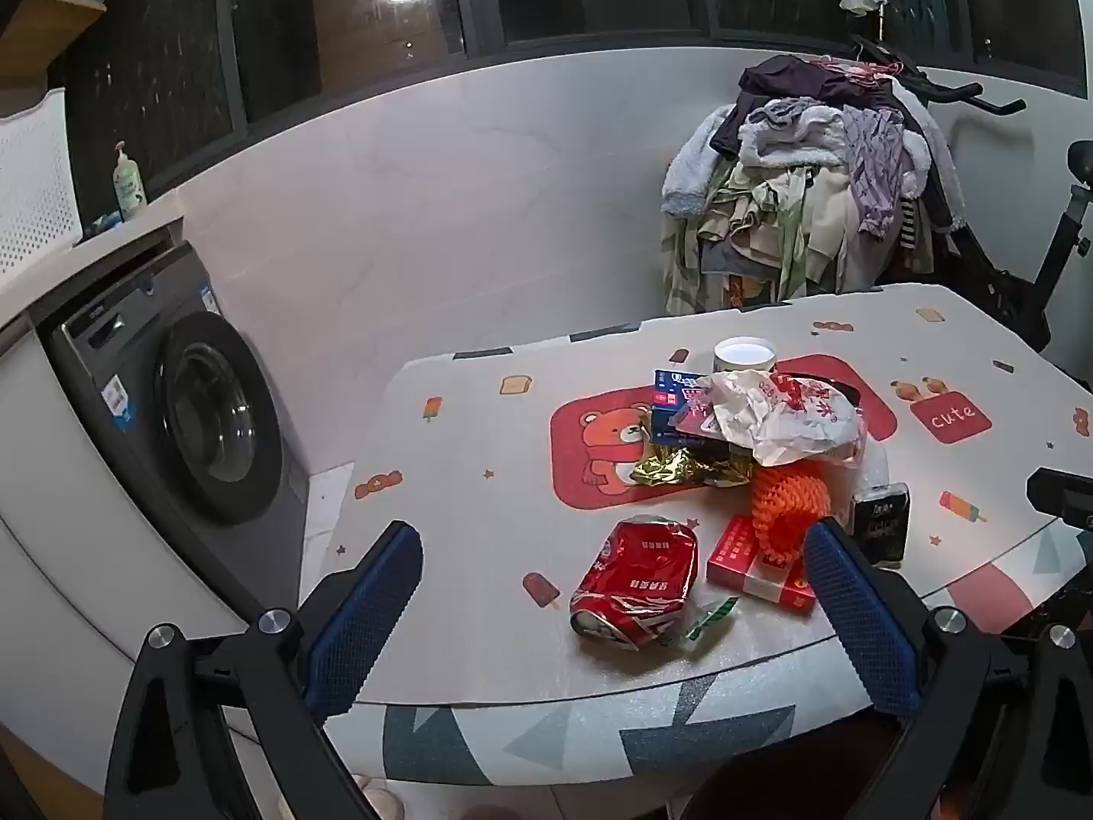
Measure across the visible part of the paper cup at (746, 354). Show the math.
True span ≈ 7.1 cm
Opposite edges: (714, 354), (776, 354)
Apparent span = 776 - 714 = 62 px
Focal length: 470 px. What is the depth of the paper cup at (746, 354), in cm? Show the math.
Depth = focal length * true span / apparent span = 470 * 7.1 / 62 = 53.8 cm
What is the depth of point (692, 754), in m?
0.241
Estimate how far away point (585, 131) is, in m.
1.146
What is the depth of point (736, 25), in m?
1.286
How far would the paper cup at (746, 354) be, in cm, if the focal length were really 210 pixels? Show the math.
Depth = focal length * true span / apparent span = 210 * 7.1 / 62 = 24.0 cm
